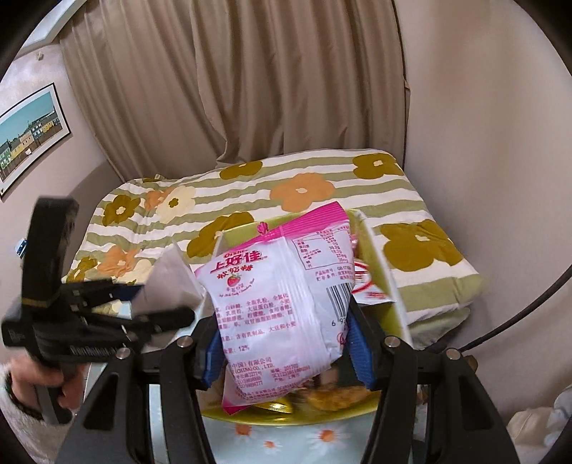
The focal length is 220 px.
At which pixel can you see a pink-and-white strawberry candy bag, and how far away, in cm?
(282,300), 9.5 cm

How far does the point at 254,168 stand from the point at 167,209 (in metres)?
0.548

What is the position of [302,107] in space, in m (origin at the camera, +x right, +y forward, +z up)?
(0.097, 1.115, 0.800)

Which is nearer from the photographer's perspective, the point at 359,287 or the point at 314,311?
the point at 314,311

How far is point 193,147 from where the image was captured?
4.425ft

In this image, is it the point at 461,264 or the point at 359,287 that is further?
the point at 461,264

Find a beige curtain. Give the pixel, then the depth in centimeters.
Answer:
(250, 89), 100.8 centimeters

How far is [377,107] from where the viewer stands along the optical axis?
102.9cm

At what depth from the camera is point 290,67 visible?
915 millimetres

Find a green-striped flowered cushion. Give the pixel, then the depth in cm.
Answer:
[304, 186], 99.1 cm

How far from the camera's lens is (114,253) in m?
0.883

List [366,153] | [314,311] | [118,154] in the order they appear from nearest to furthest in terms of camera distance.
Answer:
[314,311] → [366,153] → [118,154]

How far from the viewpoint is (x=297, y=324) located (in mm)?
89

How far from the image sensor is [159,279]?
6.62 inches

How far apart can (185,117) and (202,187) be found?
0.546 metres

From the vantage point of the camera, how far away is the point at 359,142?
125.3cm

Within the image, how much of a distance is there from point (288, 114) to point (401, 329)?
4.177 ft

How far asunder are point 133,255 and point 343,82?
1.468m

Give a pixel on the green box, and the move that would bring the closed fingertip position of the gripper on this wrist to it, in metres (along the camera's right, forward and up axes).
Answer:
(397, 303), offset (0.133, 0.105, -0.036)

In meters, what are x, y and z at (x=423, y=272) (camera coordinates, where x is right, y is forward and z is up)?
(0.372, 0.510, -0.079)

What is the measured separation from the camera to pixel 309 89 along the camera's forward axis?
101.8cm
